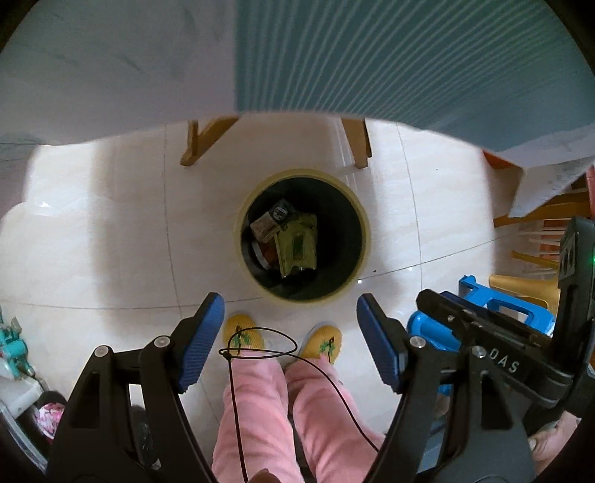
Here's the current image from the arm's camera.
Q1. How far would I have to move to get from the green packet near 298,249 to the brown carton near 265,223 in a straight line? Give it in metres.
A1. 0.100 m.

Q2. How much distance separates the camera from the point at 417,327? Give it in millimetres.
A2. 660 mm.

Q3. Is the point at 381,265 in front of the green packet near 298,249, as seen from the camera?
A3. No.

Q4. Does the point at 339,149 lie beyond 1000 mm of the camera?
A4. No.

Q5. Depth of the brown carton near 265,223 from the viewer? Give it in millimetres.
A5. 514 mm.

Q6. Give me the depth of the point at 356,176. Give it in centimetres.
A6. 64.5 cm.

